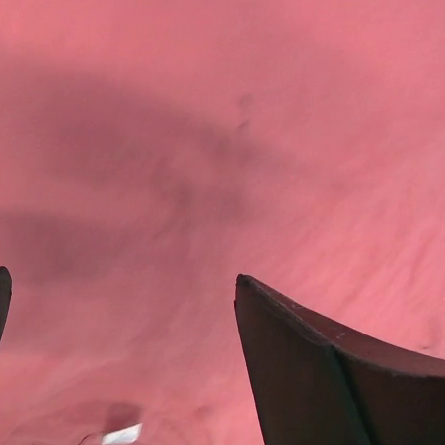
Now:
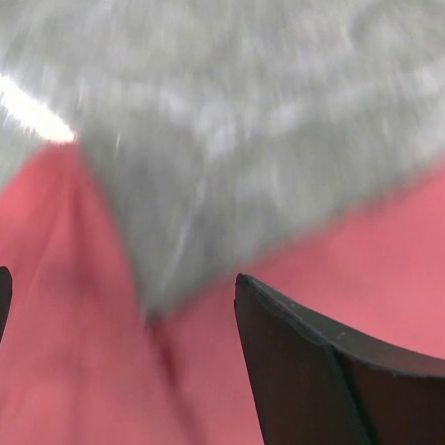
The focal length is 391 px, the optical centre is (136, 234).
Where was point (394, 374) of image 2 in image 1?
on the gripper
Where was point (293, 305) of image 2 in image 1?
on the gripper
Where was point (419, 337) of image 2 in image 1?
out of view
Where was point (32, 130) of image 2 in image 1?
out of view
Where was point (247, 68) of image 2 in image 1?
out of view
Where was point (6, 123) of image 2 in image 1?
out of view
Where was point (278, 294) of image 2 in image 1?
on the gripper
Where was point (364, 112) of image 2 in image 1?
out of view
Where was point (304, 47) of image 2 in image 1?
out of view
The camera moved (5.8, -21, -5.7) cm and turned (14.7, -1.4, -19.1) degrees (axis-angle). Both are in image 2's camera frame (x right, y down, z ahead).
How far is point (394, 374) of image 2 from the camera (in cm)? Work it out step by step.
Same point in image 1: it moves with the camera, so can't triangulate
Depth by eye ≈ 5.7 cm
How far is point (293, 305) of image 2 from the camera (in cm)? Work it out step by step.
Same point in image 1: it moves with the camera, so can't triangulate
Depth by eye ≈ 10.8 cm
